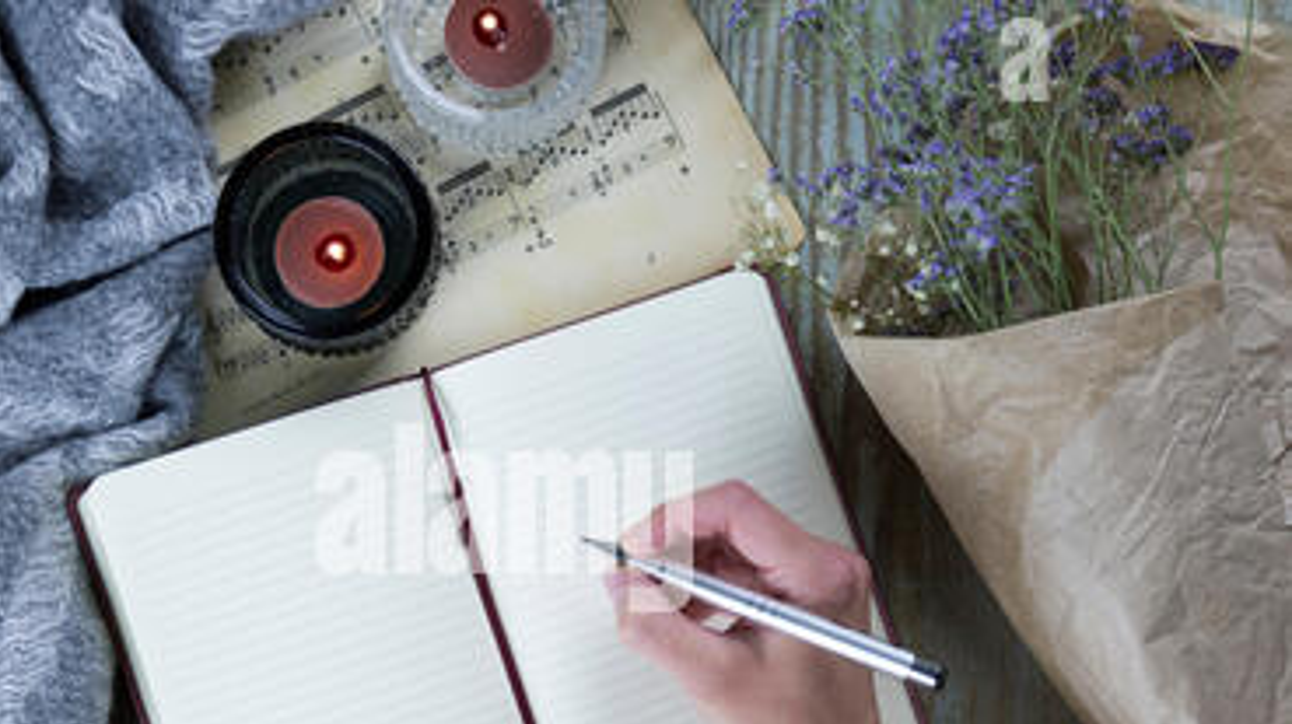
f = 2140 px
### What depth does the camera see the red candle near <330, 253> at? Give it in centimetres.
76.5 centimeters.

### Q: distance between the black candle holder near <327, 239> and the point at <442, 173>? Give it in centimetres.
6.3 centimeters.

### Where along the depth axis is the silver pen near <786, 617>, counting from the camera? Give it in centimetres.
69.9 centimeters.

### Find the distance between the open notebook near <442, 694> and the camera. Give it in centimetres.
77.5 centimeters.

